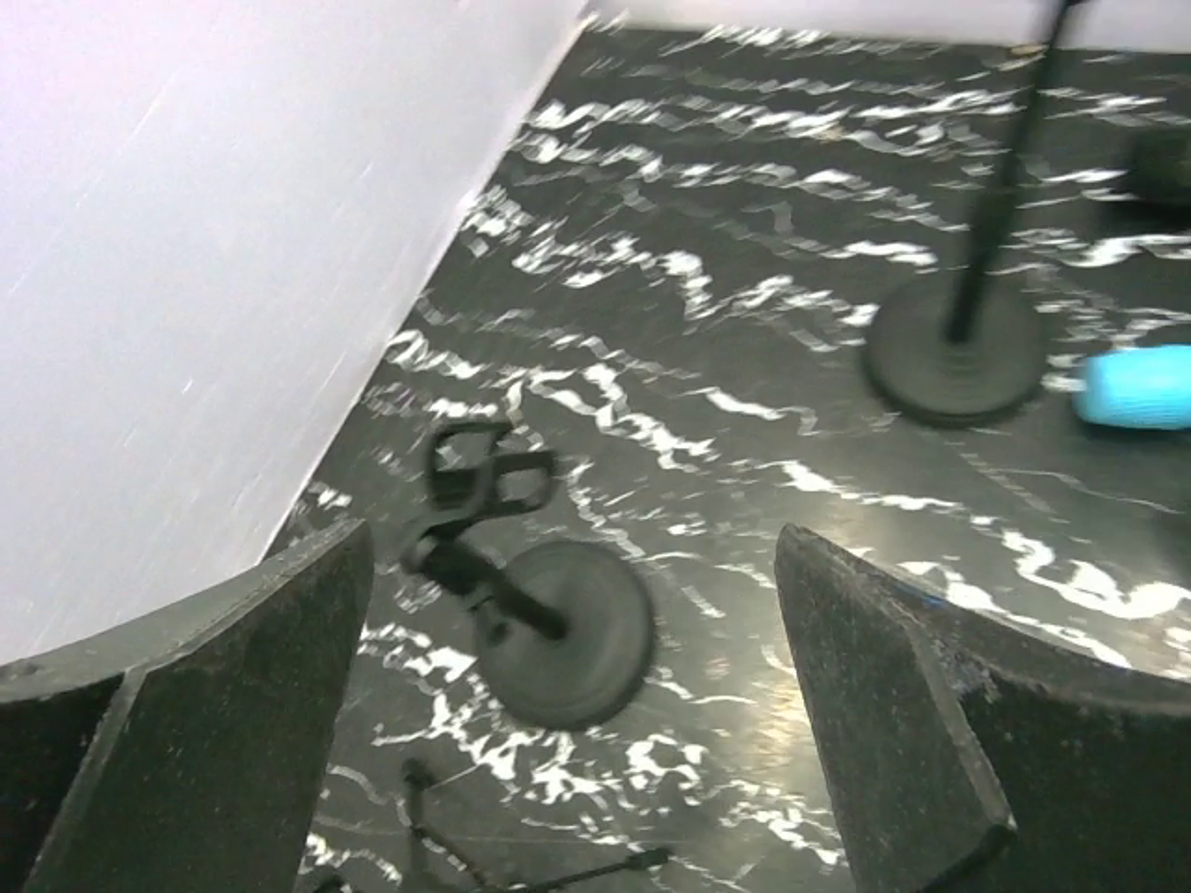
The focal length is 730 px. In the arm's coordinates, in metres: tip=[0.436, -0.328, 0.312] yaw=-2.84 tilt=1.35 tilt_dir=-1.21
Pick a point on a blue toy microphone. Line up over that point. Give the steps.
Blue toy microphone: at (1136, 389)
Where the gripper would land: (723, 716)
Offset right in the picture ~ 0.234 m
Offset up in the picture ~ 0.150 m
Picture right, in the arm's axes = (cos(yaw), sin(yaw)) = (cos(-2.84), sin(-2.84)) = (-0.955, -0.297)
Picture up, in the arm's axes = (-sin(yaw), cos(yaw)) = (0.297, -0.955)
Move = offset right * picture right + offset up * picture up = 0.234 * (-0.955, -0.297) + 0.150 * (0.297, -0.955) = (-0.179, -0.213) m
Goal = tip + move = (0.436, -0.328) + (-0.179, -0.213) = (0.257, -0.541) m
Length of the move = sqrt((-0.179)**2 + (-0.213)**2) = 0.278 m
Lined up before the move (within 0.02 m)? 0.278 >= 0.02, so no
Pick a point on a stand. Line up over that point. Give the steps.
Stand: at (564, 614)
Where the gripper would land: (723, 716)
Offset right in the picture ~ -0.088 m
Offset up in the picture ~ 0.058 m
Picture right, in the arm's axes = (cos(yaw), sin(yaw)) = (cos(-2.84), sin(-2.84)) = (-0.955, -0.297)
Picture up, in the arm's axes = (-sin(yaw), cos(yaw)) = (0.297, -0.955)
Move = offset right * picture right + offset up * picture up = -0.088 * (-0.955, -0.297) + 0.058 * (0.297, -0.955) = (0.101, -0.029) m
Goal = tip + move = (0.436, -0.328) + (0.101, -0.029) = (0.537, -0.357) m
Length of the move = sqrt(0.101**2 + (-0.029)**2) = 0.105 m
Lined up before the move (within 0.02 m)? 0.105 >= 0.02, so no
